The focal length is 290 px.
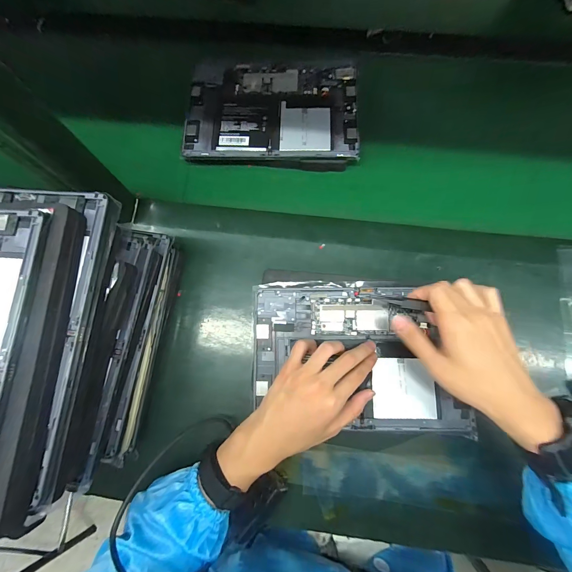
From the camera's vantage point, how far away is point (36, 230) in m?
0.241

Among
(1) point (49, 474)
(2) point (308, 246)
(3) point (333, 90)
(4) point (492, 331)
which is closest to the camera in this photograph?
(1) point (49, 474)

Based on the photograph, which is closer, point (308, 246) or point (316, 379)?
point (316, 379)

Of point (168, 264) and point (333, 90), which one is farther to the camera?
point (333, 90)

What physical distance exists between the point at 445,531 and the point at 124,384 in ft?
1.461

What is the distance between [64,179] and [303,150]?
0.295 metres

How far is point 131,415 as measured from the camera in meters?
0.332

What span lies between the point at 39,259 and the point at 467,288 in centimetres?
39.7

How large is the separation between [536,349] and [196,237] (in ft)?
1.527

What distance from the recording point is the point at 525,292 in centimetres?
39.1

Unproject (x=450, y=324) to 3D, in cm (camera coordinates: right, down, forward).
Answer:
(15.7, 3.6, 28.2)

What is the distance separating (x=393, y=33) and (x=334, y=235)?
378mm

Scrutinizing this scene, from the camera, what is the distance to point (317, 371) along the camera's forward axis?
0.303 metres

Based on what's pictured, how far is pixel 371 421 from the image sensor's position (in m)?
0.342

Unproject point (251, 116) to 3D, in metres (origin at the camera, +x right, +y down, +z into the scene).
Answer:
(-0.051, -0.255, 0.442)

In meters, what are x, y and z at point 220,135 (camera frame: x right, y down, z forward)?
(-0.097, -0.223, 0.436)

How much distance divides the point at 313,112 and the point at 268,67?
0.388 feet

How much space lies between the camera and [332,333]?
363mm

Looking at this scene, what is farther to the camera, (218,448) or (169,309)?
(169,309)

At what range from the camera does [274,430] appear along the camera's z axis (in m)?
0.302

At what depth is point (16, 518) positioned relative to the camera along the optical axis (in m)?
0.207

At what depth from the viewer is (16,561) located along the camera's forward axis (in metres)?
1.088

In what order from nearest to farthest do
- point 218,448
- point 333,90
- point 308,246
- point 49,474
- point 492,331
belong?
point 49,474 → point 492,331 → point 218,448 → point 308,246 → point 333,90
